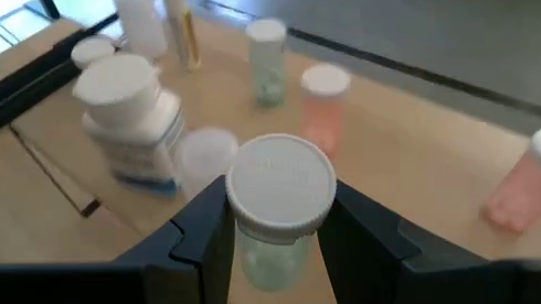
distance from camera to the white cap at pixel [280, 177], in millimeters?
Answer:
approx. 85 mm
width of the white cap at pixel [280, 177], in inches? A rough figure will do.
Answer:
approx. 1 in
